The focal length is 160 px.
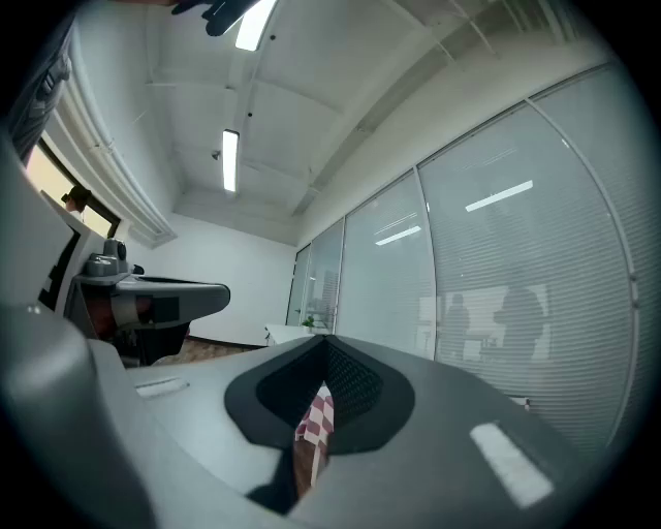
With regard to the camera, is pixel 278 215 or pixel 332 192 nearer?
pixel 332 192

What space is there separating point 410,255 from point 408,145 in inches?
41.48

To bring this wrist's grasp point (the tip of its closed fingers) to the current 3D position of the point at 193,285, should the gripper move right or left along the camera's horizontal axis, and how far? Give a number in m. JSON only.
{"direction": "left", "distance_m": 0.101}

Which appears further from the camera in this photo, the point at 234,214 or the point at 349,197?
the point at 234,214

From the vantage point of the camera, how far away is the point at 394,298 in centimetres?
106.0

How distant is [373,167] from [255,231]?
273.0 centimetres

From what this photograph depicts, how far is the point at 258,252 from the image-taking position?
10.478 ft

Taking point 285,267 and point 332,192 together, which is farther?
point 285,267

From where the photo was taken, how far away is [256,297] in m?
3.01

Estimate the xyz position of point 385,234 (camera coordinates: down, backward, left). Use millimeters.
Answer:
(-238, -1270, -475)

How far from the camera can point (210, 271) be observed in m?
2.68

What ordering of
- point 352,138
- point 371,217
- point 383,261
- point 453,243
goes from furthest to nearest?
point 352,138, point 371,217, point 383,261, point 453,243

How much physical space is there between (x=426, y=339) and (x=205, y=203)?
13.909 feet

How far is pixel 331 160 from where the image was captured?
2264 millimetres

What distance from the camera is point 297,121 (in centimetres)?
155.5

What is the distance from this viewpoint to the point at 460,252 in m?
0.72

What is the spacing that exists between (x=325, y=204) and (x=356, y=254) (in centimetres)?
142.5

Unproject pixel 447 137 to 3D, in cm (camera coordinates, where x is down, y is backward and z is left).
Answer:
(-90.9, -79.5, -86.2)

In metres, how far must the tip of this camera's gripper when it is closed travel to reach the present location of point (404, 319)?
1.03

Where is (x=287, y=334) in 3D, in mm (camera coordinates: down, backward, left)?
(828, -1663, 483)

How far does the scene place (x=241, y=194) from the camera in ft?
9.98

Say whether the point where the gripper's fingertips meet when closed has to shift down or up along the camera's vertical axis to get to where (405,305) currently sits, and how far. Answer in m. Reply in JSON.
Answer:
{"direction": "down", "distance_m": 0.236}

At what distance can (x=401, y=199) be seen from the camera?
117.5 cm

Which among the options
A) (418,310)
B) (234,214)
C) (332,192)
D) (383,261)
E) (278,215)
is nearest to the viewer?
(418,310)

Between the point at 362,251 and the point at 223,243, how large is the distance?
289.4 cm

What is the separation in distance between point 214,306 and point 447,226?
109.7 centimetres

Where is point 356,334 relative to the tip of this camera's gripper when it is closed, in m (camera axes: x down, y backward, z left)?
(0.585, -1.189, -0.246)
